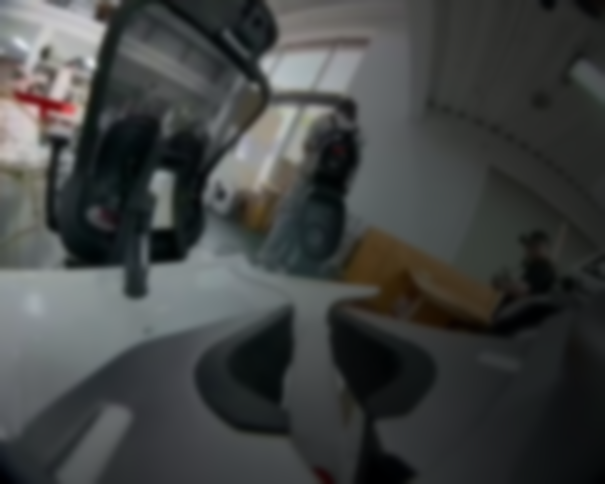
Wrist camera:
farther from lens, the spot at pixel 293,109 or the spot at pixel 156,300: the spot at pixel 293,109
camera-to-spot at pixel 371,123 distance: 7 ft
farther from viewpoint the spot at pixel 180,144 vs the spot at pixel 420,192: the spot at pixel 420,192
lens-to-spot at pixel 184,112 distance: 1 ft
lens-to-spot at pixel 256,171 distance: 10 ft
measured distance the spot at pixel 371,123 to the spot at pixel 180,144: 9 ft
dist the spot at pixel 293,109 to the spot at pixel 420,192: 10 ft
